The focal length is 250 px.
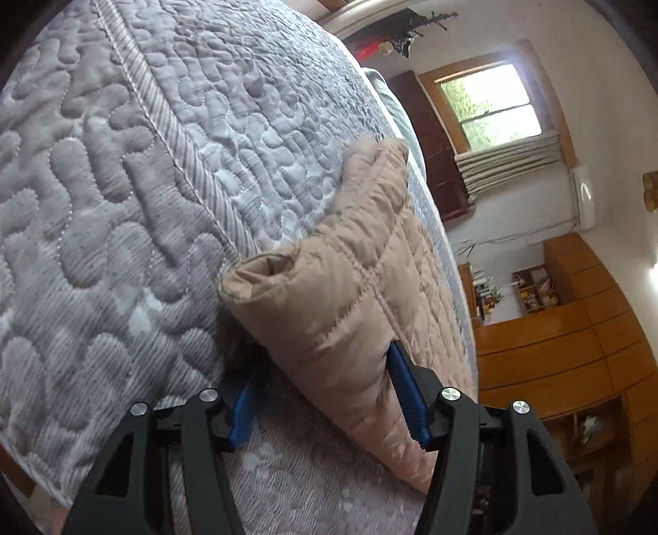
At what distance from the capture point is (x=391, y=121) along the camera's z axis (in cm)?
65.3

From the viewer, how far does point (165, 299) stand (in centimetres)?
7.9

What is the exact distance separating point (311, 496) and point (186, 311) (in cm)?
11.7

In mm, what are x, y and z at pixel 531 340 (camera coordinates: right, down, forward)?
(1777, 523, 1640)

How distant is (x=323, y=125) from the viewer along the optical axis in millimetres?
217

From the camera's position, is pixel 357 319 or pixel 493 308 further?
pixel 493 308

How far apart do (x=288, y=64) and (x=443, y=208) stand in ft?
9.367

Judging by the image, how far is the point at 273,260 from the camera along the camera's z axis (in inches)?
3.62

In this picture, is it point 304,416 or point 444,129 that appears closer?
point 304,416

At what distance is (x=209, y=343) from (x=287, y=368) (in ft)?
0.109

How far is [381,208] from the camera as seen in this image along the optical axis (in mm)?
135

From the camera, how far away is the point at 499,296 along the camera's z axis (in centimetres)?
282.3

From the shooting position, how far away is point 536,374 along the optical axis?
1392 mm

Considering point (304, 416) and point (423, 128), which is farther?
point (423, 128)

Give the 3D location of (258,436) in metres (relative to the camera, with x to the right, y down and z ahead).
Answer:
(-0.032, 0.069, 0.094)

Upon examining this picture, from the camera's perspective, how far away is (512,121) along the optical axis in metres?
1.856

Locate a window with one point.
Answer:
(493, 107)

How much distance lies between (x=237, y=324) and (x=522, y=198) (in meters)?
3.327
